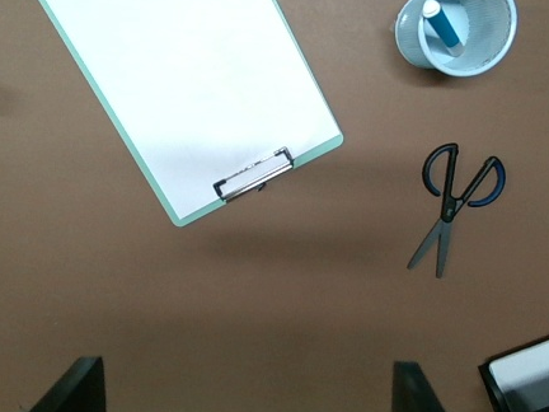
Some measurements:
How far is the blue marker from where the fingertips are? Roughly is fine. About 36 cm straight-line.
